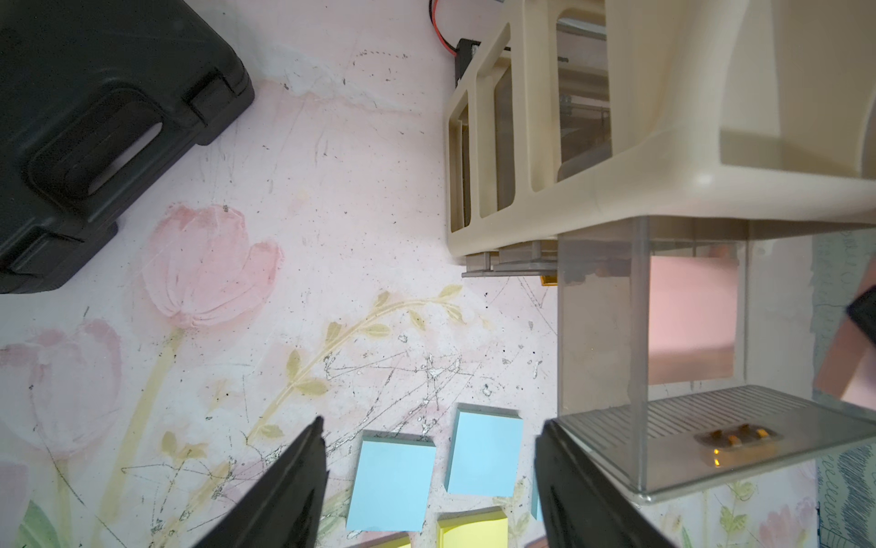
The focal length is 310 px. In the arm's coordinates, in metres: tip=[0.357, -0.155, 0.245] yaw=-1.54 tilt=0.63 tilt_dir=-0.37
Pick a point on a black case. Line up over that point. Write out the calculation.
Black case: at (111, 67)
Spot straight below the gripper: (371, 344)
Error right in the image ≈ -0.190 m
Error up in the image ≈ 0.194 m
Image right, in the arm's axes = (cos(yaw), sin(yaw)) = (cos(-1.54), sin(-1.54)) = (0.031, -1.000)
Image up, in the arm's axes = (-sin(yaw), cos(yaw)) = (1.000, 0.031)
Move = error right * image right + error up * image up = -0.190 * (0.031, -1.000) + 0.194 * (1.000, 0.031) = (0.188, 0.196) m
Target = tip + move = (0.357, -0.155) + (0.188, 0.196) = (0.545, 0.041) m
Length of the move = sqrt(0.188^2 + 0.196^2) = 0.272 m
Already lined up (within 0.02 m)? 0.272 >= 0.02, so no
